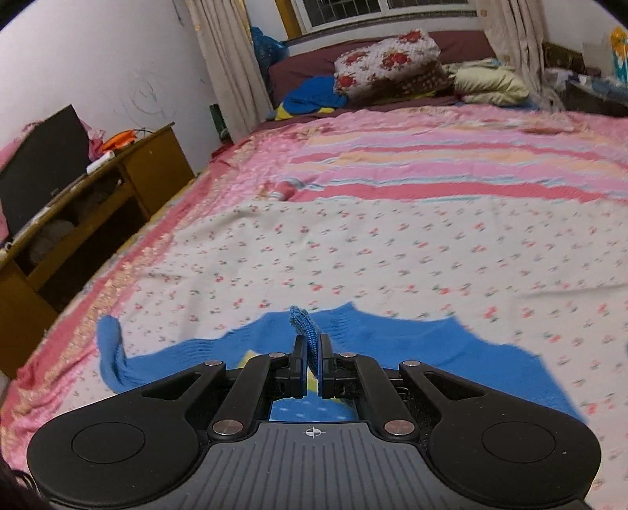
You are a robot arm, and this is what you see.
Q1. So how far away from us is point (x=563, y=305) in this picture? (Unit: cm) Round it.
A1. Around 24 cm

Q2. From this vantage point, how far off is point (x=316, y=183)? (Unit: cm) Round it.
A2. Around 60 cm

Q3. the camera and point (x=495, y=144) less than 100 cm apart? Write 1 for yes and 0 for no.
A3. 1

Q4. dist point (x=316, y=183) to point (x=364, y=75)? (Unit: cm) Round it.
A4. Around 105 cm

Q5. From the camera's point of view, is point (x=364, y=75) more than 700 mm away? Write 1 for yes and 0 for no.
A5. 1

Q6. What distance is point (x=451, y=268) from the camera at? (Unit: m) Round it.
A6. Around 0.33 m

